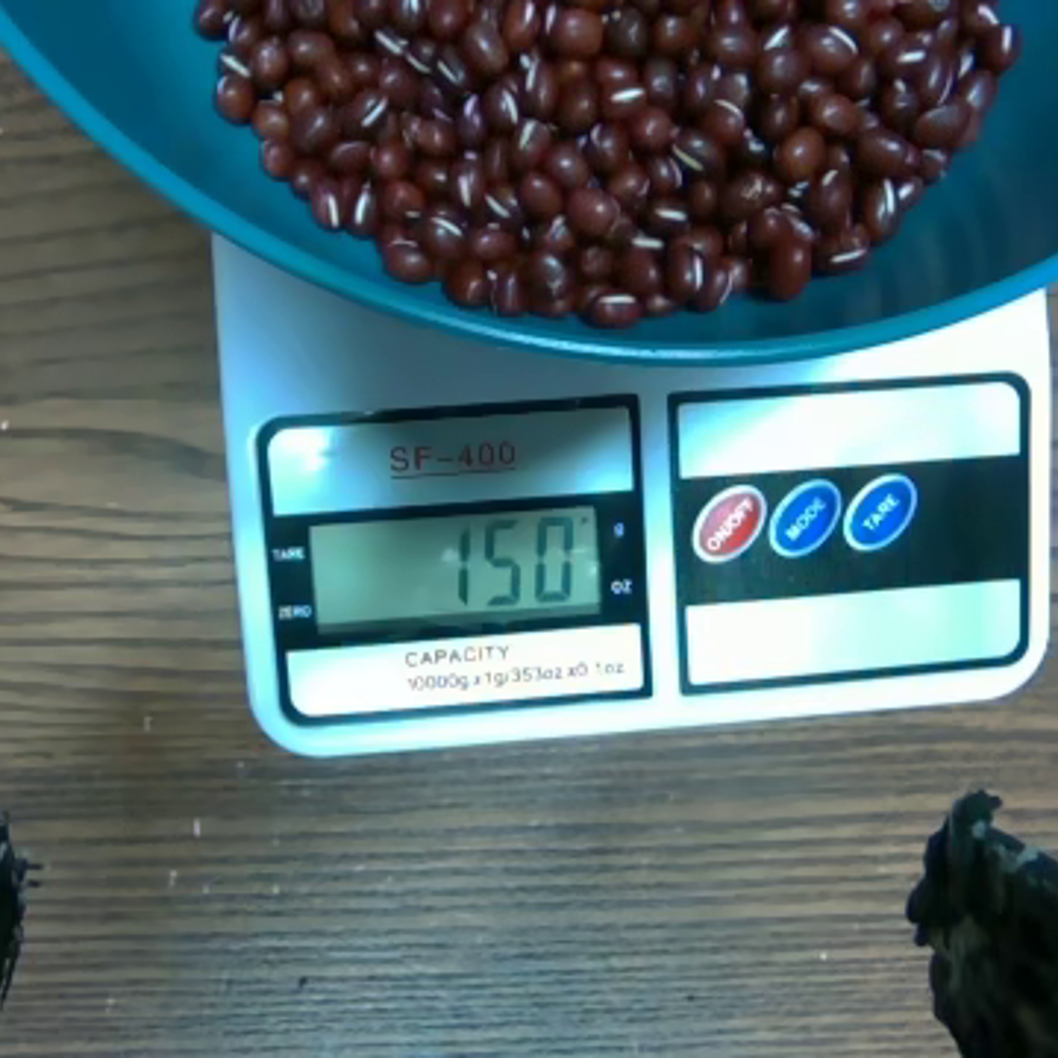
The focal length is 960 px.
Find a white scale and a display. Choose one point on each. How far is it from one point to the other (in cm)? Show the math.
White scale: at (571, 545), depth ≈ 17.5 cm
Display: at (504, 562), depth ≈ 17.5 cm
Difference across the image ≈ 1.3 cm
Depth difference = 17.5 - 17.5 = 0.0 cm
Straight-line distance = √(difference across the image² + depth difference²) = √(1.3² + 0.0²) = 1.3 cm
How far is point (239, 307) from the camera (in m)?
0.168
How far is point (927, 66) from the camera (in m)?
0.135
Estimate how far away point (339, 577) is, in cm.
17.3
